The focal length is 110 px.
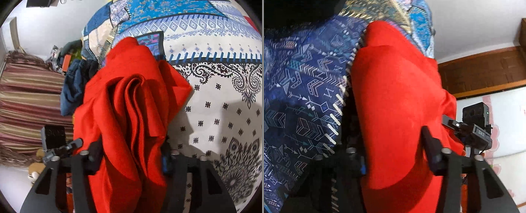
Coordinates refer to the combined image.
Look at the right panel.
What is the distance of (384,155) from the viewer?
0.273 feet

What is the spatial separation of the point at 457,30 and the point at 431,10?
536 millimetres

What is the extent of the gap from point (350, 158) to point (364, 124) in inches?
1.13

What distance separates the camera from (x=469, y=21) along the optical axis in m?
0.963

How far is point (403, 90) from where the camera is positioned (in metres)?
0.103

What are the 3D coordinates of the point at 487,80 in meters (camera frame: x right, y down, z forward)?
(1.449, -0.393, 1.318)

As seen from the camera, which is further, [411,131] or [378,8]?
[378,8]

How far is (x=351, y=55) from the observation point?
0.371 feet

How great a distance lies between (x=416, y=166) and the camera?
3.74 inches

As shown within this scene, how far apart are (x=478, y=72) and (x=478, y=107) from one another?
5.936ft

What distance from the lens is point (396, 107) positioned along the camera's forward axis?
9.5 cm

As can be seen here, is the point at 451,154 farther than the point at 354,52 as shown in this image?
No

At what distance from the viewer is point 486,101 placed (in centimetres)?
90.4

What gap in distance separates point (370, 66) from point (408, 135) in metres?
0.069

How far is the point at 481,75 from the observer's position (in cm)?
139.7

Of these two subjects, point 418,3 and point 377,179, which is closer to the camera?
point 377,179

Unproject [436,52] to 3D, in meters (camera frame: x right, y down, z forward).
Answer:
(0.748, -0.981, 1.806)
